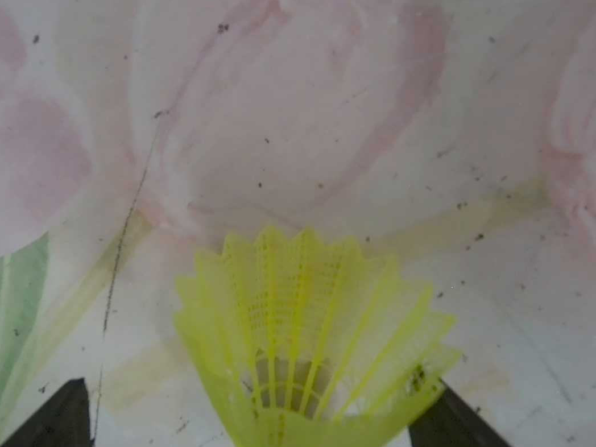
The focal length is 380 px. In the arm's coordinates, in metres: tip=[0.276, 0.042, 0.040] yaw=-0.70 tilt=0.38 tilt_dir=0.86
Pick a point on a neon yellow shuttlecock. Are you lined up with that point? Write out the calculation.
Neon yellow shuttlecock: at (322, 356)
Spot straight below the gripper: (251, 343)
Offset right in the picture ~ 0.023 m
Offset up in the picture ~ -0.004 m
Picture right, in the arm's axes = (cos(yaw), sin(yaw)) = (cos(-0.70), sin(-0.70)) = (0.765, -0.644)
Picture up, in the arm's axes = (-sin(yaw), cos(yaw)) = (0.644, 0.765)
Move = offset right * picture right + offset up * picture up = 0.023 * (0.765, -0.644) + (-0.004) * (0.644, 0.765) = (0.015, -0.018) m
Target = tip + move = (0.276, 0.042) + (0.015, -0.018) = (0.291, 0.024) m
Distance to move = sqrt(0.015**2 + (-0.018)**2) = 0.023 m
Lined up (within 0.02 m)? 0.023 >= 0.02, so no
